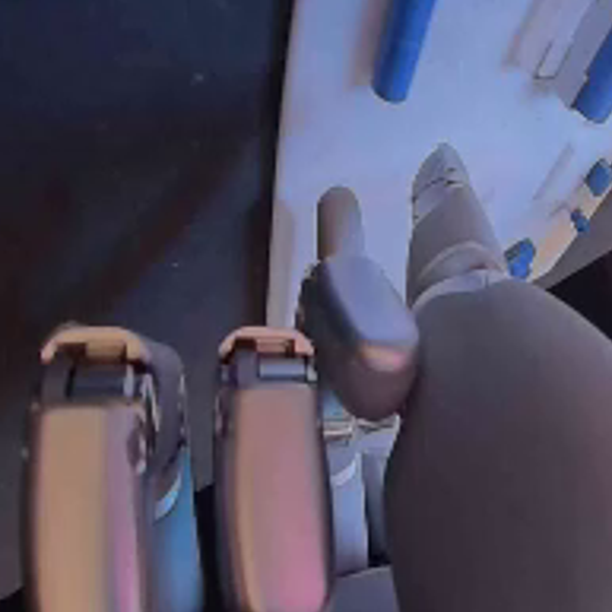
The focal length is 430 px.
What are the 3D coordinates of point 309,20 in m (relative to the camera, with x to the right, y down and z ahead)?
(-0.002, -0.069, 0.122)

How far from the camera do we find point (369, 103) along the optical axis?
157 millimetres

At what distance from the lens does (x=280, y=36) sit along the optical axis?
12.5 cm

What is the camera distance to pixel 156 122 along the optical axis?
12.8cm

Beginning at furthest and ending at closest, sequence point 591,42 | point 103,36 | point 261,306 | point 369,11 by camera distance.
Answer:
1. point 261,306
2. point 591,42
3. point 369,11
4. point 103,36

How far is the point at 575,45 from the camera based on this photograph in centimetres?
15.4

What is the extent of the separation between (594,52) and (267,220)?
166 millimetres

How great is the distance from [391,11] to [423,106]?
0.057m

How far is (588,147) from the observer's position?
26.6 centimetres

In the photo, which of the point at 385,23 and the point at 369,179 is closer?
the point at 385,23

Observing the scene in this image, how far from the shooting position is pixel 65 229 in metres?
0.137

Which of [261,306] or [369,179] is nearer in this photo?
[369,179]

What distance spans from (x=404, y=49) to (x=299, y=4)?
34mm

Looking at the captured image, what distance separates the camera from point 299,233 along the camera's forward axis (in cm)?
19.7

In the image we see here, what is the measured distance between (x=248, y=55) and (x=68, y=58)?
0.052 meters

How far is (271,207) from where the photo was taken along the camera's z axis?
179 millimetres

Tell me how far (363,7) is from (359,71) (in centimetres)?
2.1

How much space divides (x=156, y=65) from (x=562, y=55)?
0.551 feet

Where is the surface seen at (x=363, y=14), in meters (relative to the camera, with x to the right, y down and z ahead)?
(0.015, -0.076, 0.127)

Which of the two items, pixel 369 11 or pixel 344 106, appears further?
pixel 344 106

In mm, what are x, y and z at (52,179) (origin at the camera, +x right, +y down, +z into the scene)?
(-79, -30, 123)

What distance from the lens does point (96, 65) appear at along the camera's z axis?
0.348 ft

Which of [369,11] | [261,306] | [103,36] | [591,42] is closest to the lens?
[103,36]
